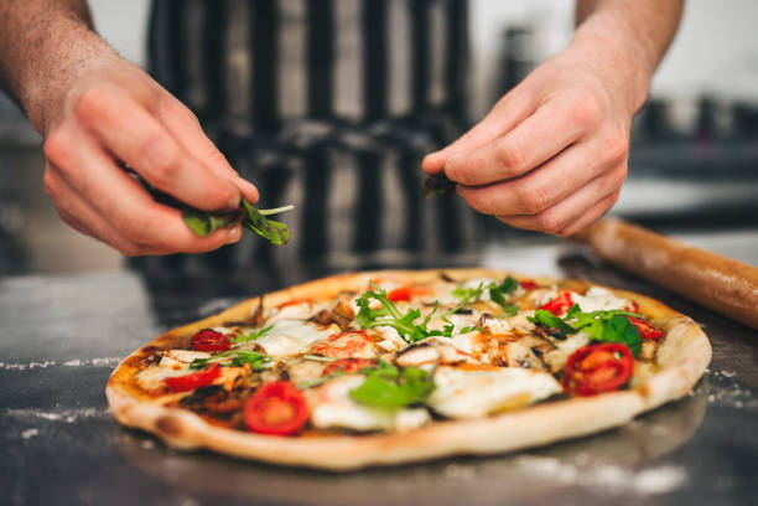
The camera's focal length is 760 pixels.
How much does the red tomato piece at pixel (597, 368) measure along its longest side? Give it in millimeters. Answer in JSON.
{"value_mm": 38}
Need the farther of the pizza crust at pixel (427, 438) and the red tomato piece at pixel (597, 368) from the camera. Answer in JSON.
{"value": "red tomato piece"}
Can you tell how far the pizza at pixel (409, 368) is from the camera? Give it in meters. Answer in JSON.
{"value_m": 0.372}
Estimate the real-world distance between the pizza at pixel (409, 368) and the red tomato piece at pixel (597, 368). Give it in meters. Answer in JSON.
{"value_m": 0.094}
